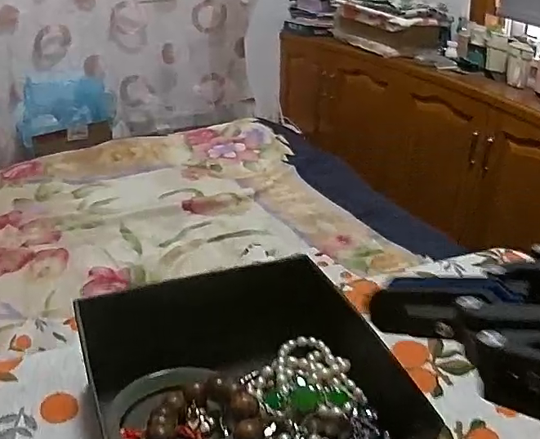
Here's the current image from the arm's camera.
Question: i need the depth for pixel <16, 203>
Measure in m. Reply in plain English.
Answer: I'd say 1.08 meters.

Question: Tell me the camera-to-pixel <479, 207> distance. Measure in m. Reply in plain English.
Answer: Roughly 1.47 meters from the viewpoint.

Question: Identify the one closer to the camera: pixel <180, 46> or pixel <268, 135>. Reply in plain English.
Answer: Pixel <268, 135> is closer.

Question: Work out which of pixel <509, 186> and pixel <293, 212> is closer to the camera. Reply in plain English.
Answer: It's pixel <293, 212>.

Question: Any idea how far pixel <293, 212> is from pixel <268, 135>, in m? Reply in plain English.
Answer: About 0.43 meters, straight-line.

